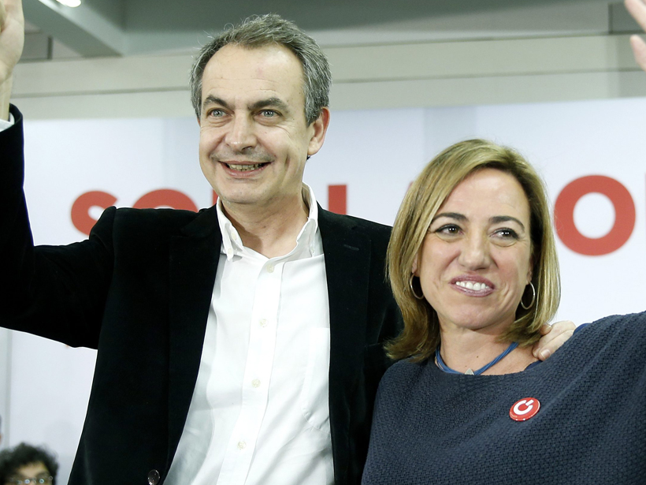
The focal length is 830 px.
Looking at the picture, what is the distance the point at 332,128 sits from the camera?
156 inches

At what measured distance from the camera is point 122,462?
182 cm

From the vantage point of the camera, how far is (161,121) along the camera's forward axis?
13.4 ft

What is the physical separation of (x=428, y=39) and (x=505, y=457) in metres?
4.33

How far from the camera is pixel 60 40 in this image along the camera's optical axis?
5495 millimetres

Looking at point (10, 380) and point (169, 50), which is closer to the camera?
point (10, 380)

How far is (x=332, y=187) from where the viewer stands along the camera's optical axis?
154 inches

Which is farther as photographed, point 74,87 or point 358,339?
point 74,87

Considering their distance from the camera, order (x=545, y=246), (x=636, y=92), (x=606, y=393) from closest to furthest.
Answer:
1. (x=606, y=393)
2. (x=545, y=246)
3. (x=636, y=92)

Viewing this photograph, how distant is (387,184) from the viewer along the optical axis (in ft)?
12.7

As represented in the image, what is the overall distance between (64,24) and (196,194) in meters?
1.89

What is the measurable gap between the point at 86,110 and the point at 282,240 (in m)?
4.05

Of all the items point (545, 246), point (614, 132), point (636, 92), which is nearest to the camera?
point (545, 246)

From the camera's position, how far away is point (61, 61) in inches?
229

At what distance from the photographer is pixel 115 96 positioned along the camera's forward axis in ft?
18.9

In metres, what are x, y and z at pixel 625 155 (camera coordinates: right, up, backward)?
(1.35, 0.39, -3.69)

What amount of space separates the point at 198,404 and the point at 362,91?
3.82m

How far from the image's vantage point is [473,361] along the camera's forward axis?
5.87ft

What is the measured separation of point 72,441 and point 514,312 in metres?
2.72

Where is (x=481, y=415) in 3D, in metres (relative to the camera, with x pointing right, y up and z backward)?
(0.31, -0.34, -1.61)

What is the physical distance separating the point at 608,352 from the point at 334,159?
2.59 metres

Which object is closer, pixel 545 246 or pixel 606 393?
pixel 606 393

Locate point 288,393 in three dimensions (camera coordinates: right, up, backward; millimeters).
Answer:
(-80, -356, -1960)
